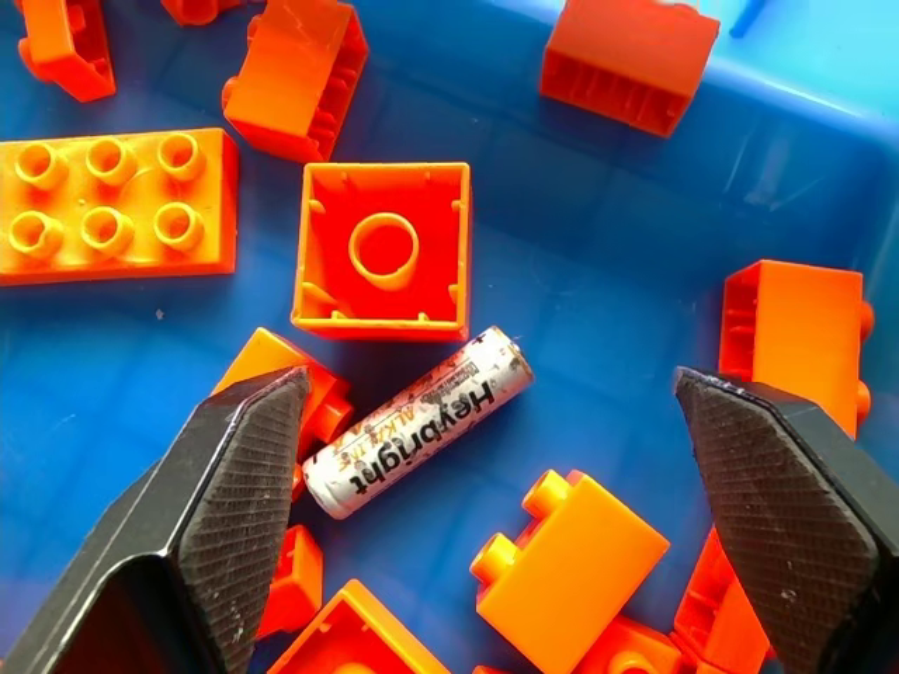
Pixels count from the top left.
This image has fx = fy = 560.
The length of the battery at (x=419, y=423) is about 0.05 m.
